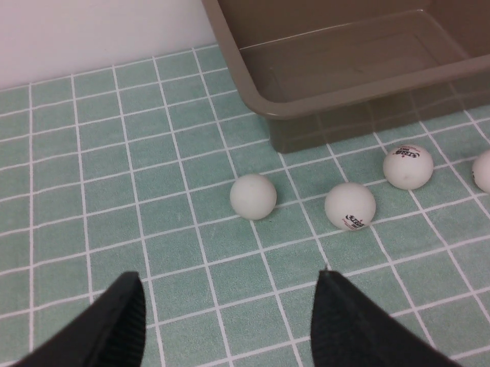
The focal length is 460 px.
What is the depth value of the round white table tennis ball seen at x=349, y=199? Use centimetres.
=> 36.9 cm
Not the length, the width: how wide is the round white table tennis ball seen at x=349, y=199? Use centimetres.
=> 3.9 cm
